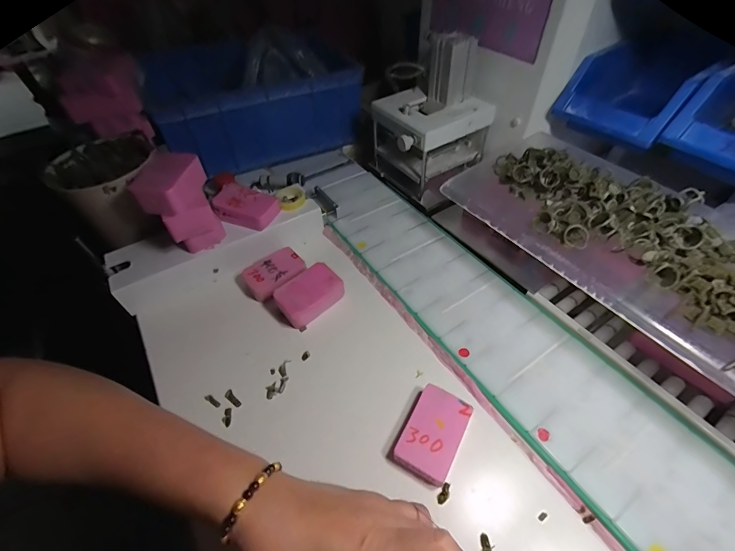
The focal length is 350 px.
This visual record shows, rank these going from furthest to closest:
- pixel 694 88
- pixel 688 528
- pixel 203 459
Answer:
pixel 694 88
pixel 688 528
pixel 203 459

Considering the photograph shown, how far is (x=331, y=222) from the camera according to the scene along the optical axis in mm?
497

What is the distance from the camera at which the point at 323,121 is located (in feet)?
2.003

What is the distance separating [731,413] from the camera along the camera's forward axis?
0.317 metres

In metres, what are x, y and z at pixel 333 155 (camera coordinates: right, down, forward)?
(-0.063, -0.224, 0.659)

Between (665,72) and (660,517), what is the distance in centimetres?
54.6

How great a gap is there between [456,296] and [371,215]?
0.178 m

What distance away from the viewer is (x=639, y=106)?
515 millimetres

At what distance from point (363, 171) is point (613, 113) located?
34.3 centimetres

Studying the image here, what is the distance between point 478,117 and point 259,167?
0.364 meters

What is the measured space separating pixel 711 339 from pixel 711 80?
0.266 m

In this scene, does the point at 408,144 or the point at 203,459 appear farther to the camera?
the point at 408,144

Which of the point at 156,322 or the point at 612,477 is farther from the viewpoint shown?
the point at 156,322

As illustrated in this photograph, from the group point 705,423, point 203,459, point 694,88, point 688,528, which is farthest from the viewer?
point 694,88

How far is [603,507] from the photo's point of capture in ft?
0.875

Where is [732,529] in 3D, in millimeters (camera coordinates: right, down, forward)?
(262, 182, 253)

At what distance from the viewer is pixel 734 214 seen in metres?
0.394

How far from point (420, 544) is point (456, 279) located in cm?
27.3

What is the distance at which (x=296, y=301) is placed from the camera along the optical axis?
380mm

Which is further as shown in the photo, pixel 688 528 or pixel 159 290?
pixel 159 290

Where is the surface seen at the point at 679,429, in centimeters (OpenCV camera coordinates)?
(26.6, 13.2, 30.1)

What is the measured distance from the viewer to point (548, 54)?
1.388 ft

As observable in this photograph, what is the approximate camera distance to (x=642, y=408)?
0.313 m
